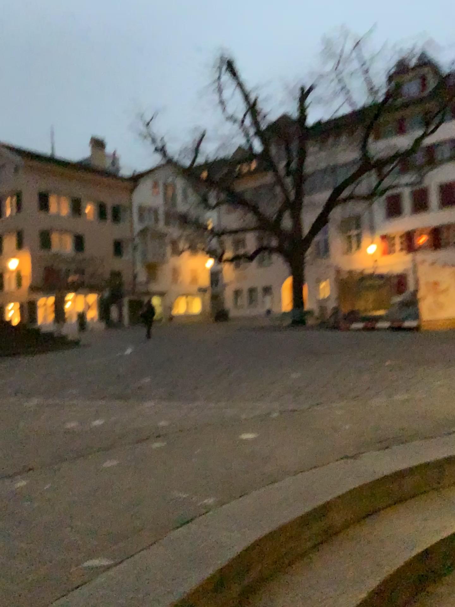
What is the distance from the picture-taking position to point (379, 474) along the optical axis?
2455 millimetres

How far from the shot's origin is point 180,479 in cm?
251

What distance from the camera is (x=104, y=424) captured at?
408 centimetres

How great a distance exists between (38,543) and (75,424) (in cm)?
234

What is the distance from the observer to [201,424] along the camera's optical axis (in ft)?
13.2

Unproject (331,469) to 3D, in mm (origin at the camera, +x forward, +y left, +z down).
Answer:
(2521, -524, 859)

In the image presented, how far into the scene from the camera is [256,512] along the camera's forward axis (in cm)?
202

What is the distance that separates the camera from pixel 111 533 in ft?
6.09

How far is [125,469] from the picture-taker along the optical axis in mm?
2771

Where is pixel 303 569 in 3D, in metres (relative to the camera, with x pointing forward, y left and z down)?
(1.79, -0.27, 0.96)

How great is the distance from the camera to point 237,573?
157 centimetres

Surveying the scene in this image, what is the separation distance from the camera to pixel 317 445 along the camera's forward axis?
302cm

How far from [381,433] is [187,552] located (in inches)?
74.5

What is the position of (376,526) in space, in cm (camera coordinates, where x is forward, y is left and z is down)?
(219, -65, 99)

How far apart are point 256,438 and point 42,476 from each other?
4.43ft
